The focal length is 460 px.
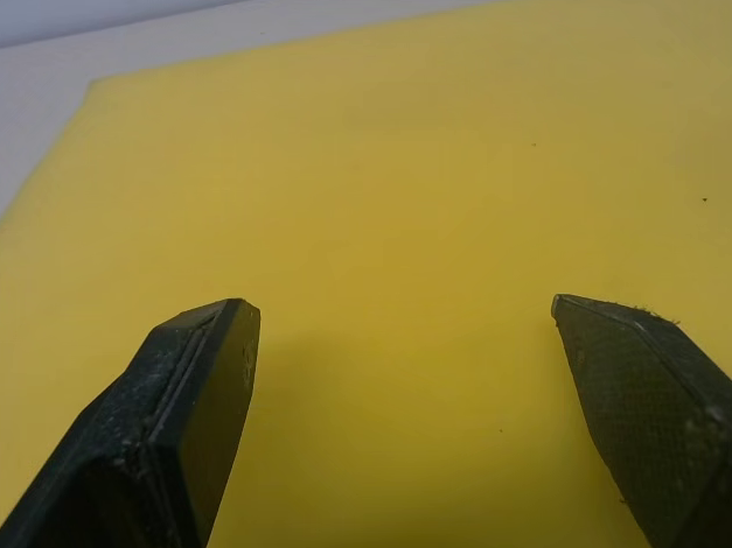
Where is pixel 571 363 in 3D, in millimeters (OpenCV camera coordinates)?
(41, 18, 92)

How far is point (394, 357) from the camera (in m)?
0.11

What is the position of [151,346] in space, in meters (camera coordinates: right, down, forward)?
(-0.033, 0.011, 0.071)

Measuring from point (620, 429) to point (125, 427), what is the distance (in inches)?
2.94

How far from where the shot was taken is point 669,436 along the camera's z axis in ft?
0.21

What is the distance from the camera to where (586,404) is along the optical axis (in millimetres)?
86

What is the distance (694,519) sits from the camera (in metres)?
0.06

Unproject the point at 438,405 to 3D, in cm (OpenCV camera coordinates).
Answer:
(1.6, 2.9, 10.2)

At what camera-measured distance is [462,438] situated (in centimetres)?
9.4

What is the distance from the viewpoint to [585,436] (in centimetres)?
9.0

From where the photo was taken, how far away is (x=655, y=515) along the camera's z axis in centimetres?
6.7

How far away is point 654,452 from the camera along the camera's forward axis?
67 mm

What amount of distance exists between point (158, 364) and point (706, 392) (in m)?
0.07

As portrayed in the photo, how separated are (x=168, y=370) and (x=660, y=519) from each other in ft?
0.24

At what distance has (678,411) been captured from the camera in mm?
62

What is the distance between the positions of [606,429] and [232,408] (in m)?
0.07

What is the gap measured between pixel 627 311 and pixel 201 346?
0.232 ft
